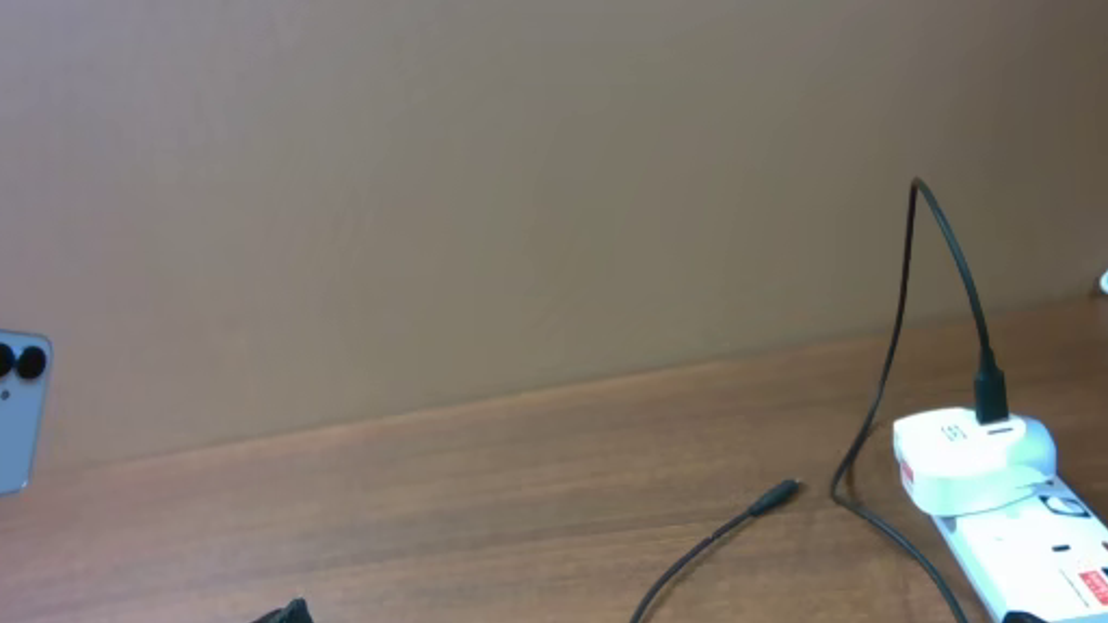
Getting the white plug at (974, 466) to the phone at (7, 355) means moving it which way on screen, right or left?
Answer: left
I'm curious, is the white plug narrower than 10 cm?
Answer: yes
To bring the white plug over to the phone, does the robot need to move it down or up in the image?
Answer: up
